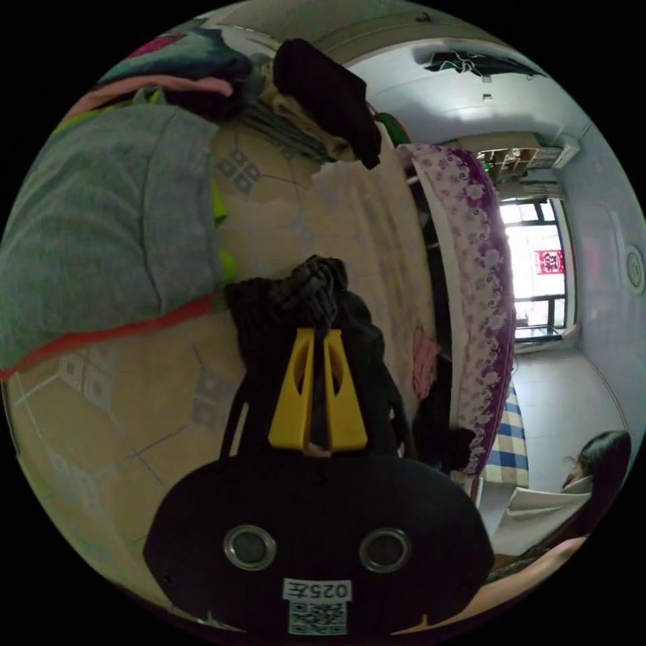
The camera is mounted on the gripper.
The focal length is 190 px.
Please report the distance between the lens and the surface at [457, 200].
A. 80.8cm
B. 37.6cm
A.
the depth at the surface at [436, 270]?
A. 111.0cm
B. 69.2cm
A.
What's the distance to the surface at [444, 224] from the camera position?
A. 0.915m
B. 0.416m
A.
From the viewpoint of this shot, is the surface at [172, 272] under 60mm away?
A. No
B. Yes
A.
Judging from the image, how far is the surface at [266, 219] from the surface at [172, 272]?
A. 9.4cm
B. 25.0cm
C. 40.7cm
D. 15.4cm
B.
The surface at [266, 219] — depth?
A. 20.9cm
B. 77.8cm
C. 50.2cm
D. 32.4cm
D.
